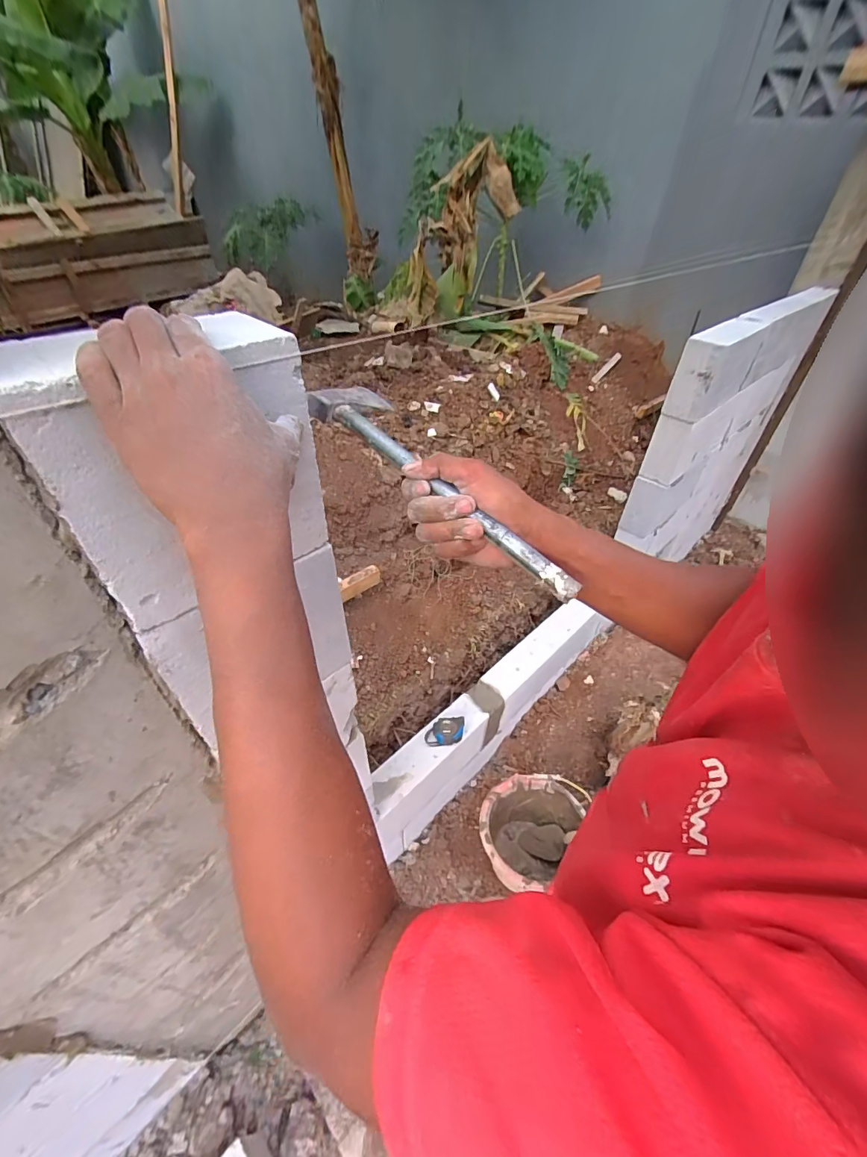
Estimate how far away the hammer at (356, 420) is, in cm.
41.4
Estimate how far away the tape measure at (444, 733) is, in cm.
115.1
